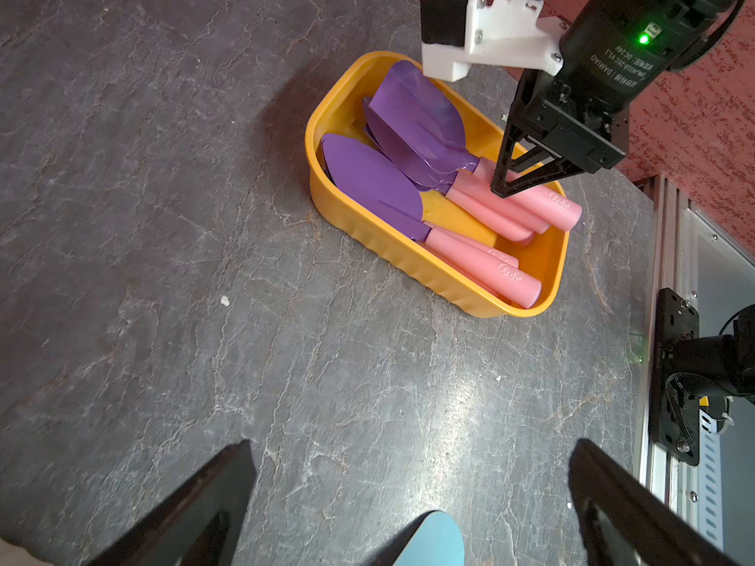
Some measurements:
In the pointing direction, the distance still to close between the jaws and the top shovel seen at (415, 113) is 0.25 meters.
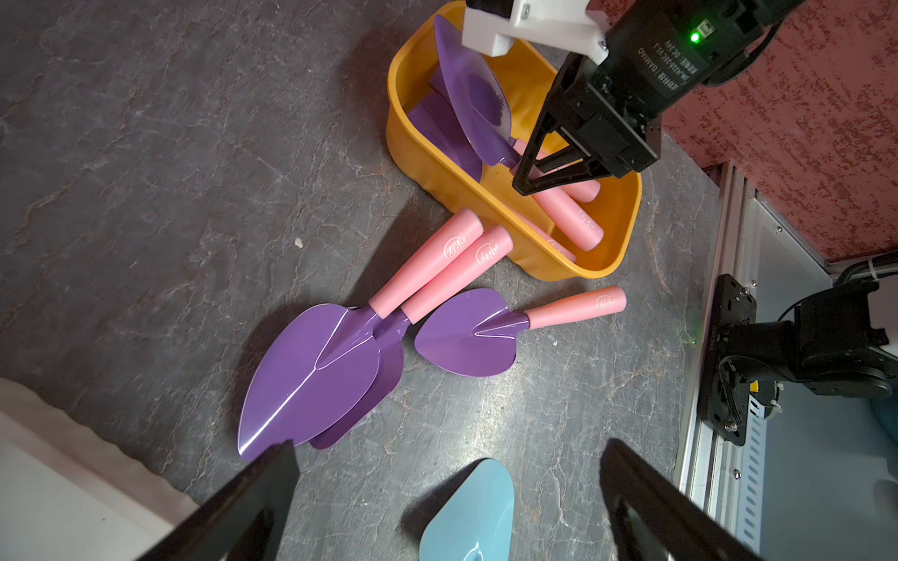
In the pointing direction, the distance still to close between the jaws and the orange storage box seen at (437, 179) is 0.20 meters.
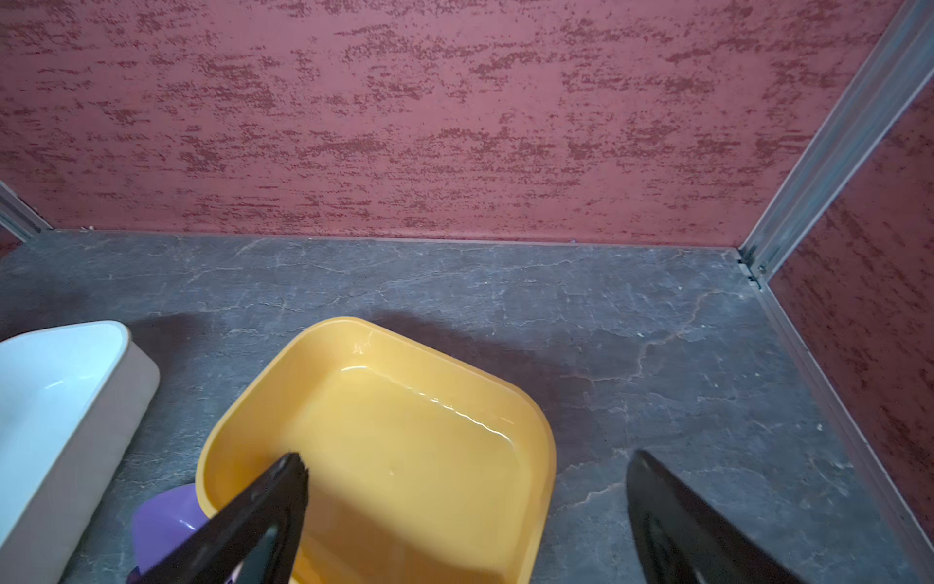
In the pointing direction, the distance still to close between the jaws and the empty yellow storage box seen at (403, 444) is 0.14 meters.
